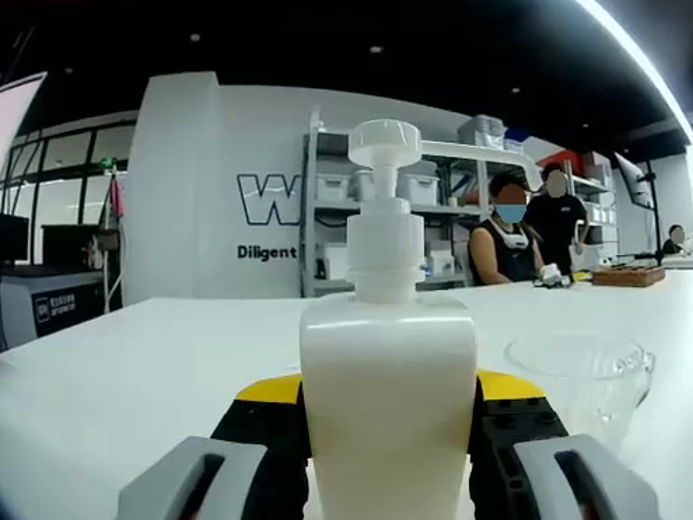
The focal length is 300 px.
Give the pixel coordinates of the white pump bottle. (x=388, y=400)
